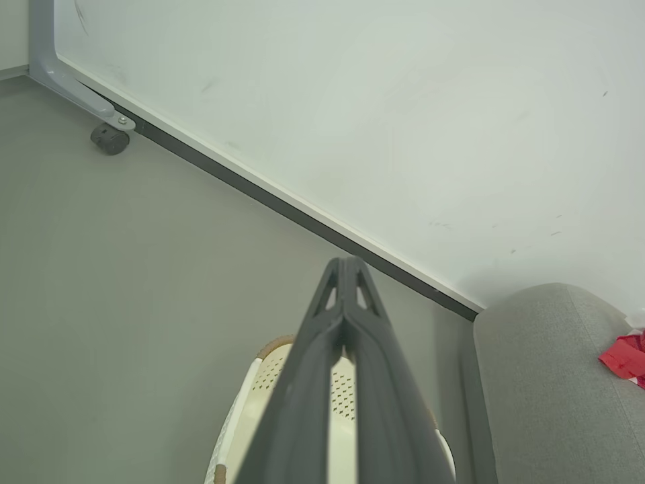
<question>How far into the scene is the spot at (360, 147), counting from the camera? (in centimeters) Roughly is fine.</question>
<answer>~66 centimeters</answer>
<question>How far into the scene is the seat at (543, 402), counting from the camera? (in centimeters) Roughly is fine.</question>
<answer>~49 centimeters</answer>
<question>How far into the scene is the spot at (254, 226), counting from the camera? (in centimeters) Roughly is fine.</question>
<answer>~73 centimeters</answer>
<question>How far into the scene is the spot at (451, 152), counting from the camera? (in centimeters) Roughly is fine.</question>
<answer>~63 centimeters</answer>
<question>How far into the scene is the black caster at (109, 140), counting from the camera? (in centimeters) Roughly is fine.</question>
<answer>~62 centimeters</answer>
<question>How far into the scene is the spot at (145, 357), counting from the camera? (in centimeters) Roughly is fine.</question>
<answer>~47 centimeters</answer>
